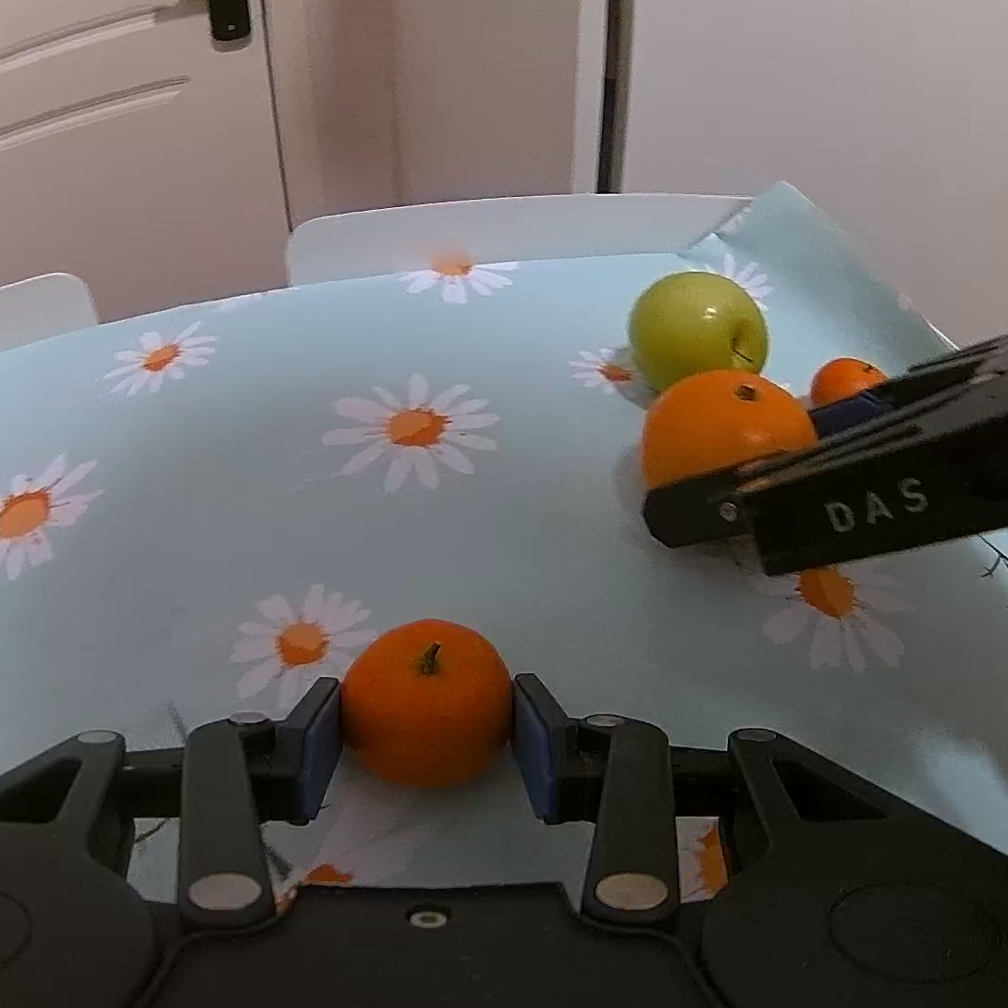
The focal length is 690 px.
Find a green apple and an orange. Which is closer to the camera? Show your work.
Green apple: pixel (692, 324), depth ~ 23.0 cm
Orange: pixel (424, 699), depth ~ 13.3 cm
Compare the depths: 13.3 < 23.0
Answer: orange
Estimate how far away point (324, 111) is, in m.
0.99
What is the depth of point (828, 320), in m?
0.29
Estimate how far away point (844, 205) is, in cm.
43.2
